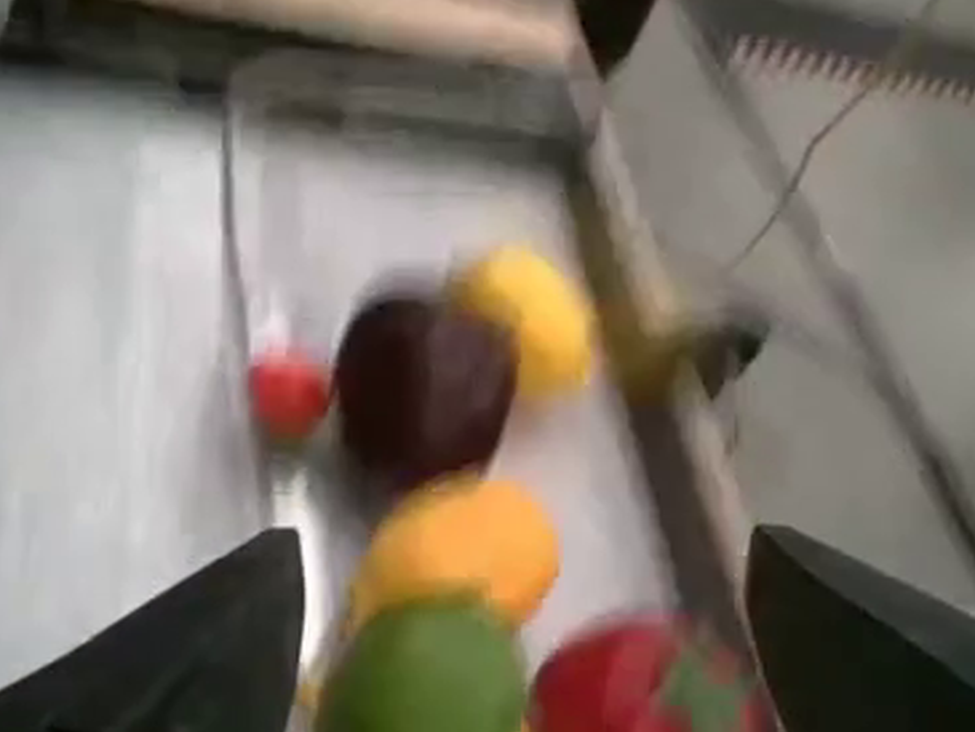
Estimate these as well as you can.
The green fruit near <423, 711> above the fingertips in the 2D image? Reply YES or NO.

NO

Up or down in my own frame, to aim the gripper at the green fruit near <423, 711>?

down

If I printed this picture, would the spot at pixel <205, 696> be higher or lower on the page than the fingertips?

lower

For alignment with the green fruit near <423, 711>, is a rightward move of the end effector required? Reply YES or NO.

NO

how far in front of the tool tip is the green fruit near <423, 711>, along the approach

0.086 m

